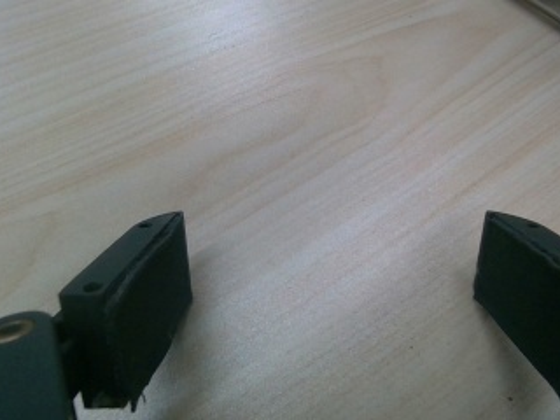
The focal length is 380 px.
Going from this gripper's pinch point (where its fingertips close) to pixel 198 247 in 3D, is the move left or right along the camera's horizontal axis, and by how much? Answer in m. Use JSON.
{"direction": "left", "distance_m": 0.038}

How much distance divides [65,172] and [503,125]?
150 millimetres

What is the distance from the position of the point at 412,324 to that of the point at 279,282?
0.04 meters

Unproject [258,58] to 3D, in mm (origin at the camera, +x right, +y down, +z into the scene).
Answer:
(-8, -60, 150)

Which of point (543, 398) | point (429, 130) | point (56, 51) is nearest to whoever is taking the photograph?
point (543, 398)

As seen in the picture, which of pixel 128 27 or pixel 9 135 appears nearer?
pixel 9 135

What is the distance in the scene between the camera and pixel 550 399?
0.294 ft

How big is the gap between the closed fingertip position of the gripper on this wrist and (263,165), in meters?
0.03

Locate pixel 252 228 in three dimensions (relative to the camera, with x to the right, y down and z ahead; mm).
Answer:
(-8, 6, 115)

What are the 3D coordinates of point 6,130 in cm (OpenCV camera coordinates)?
(-9.6, -2.8, 13.6)

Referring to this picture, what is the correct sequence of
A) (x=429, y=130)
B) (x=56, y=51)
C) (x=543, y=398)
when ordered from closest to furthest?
(x=543, y=398) → (x=429, y=130) → (x=56, y=51)

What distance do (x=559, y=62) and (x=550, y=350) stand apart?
0.427 ft

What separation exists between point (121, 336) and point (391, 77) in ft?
0.42

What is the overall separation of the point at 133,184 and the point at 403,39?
0.12 m

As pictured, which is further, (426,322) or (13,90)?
(13,90)

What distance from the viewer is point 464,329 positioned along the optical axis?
9.8 centimetres

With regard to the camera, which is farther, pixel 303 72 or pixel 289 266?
pixel 303 72

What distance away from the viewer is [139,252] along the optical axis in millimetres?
72

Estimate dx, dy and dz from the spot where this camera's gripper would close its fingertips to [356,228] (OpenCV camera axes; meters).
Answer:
(0.009, -0.002, 0.001)

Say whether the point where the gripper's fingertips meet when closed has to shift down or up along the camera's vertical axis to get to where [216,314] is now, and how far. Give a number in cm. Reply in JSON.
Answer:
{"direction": "down", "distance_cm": 2.1}

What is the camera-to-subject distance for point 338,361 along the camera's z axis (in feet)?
0.32

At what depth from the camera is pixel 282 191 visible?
0.396 ft

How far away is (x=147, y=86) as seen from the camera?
0.475 feet

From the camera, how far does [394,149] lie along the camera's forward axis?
127mm

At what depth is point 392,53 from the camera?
150 millimetres

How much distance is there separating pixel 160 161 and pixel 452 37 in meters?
0.13

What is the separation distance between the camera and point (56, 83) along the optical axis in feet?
0.48
